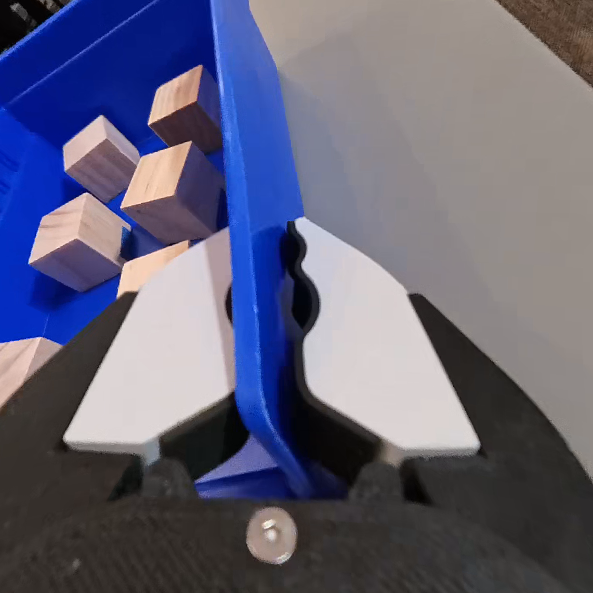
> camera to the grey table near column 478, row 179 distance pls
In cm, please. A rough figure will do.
18 centimeters
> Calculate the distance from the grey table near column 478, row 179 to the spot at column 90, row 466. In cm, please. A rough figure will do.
18 centimeters
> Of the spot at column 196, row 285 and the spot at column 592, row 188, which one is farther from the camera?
The spot at column 592, row 188
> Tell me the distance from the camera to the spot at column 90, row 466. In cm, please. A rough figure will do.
6 centimeters
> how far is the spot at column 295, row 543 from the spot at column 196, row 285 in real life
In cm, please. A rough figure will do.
6 centimeters
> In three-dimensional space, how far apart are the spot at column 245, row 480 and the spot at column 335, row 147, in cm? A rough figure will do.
17 centimeters
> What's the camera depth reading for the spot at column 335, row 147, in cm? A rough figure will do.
23 centimeters
